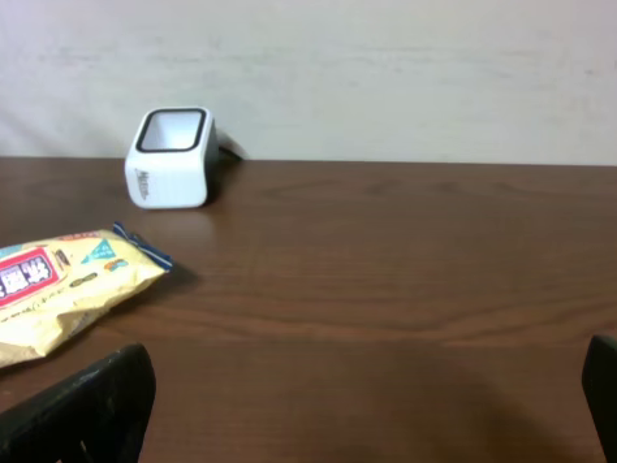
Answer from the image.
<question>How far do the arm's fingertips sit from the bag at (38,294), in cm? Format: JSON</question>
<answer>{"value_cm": 31.9}</answer>
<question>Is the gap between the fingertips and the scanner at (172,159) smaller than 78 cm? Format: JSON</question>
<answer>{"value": true}</answer>
